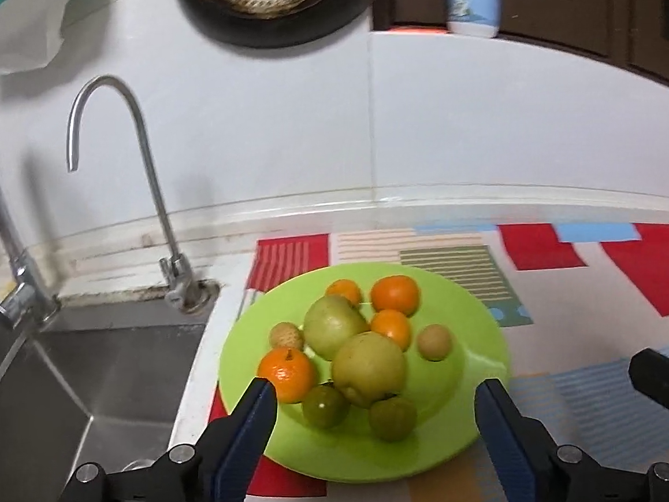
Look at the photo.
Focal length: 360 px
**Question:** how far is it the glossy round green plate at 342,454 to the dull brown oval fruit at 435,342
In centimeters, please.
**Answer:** It comes to 11 centimeters.

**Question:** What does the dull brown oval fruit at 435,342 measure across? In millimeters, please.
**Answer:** About 28 millimeters, judging by the image.

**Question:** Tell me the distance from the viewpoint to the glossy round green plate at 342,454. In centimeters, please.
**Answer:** Somewhere near 20 centimeters.

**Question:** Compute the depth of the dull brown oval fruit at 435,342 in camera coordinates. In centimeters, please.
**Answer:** 27 centimeters.

